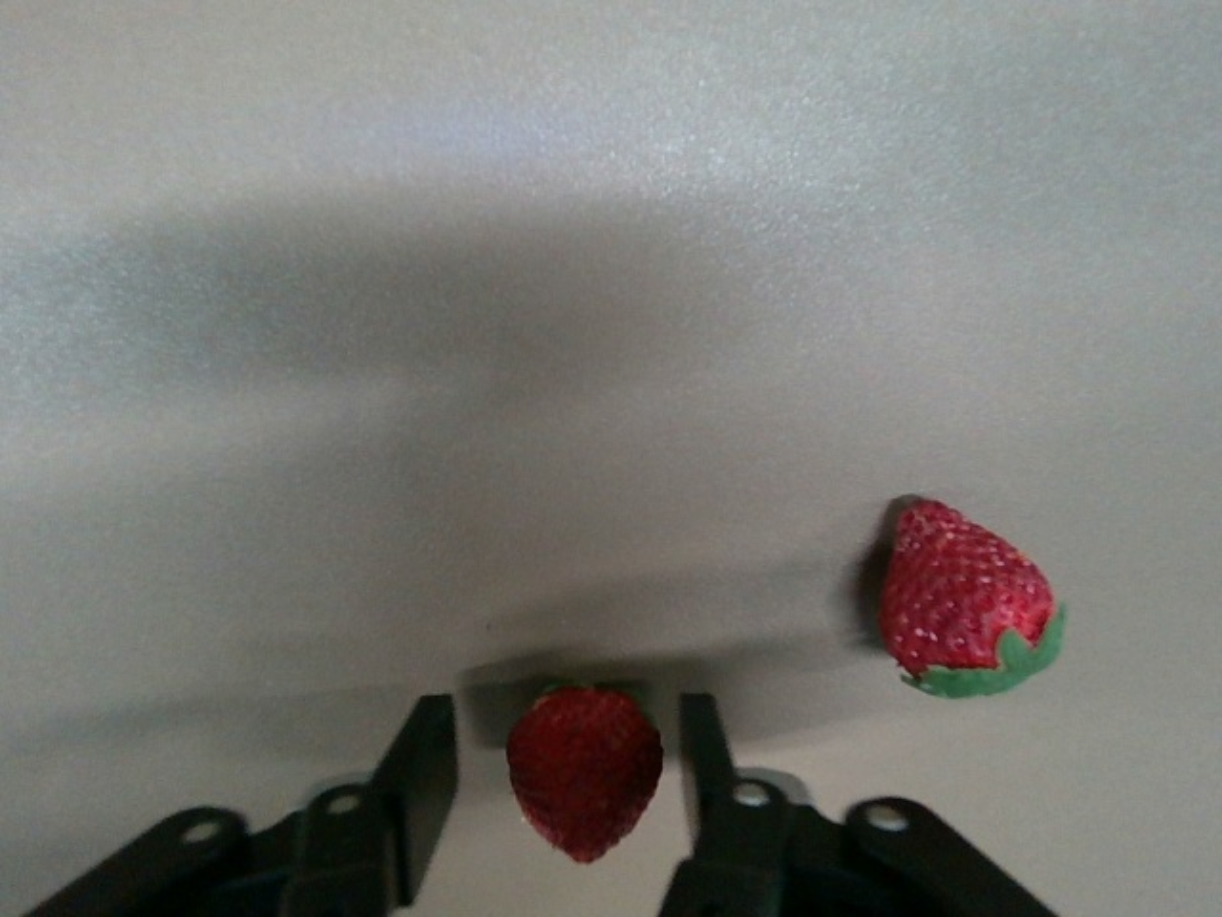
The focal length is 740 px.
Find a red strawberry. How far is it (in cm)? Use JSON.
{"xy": [583, 753], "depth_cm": 14.1}
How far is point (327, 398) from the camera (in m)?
0.139
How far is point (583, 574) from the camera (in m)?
0.152
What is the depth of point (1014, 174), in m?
0.131
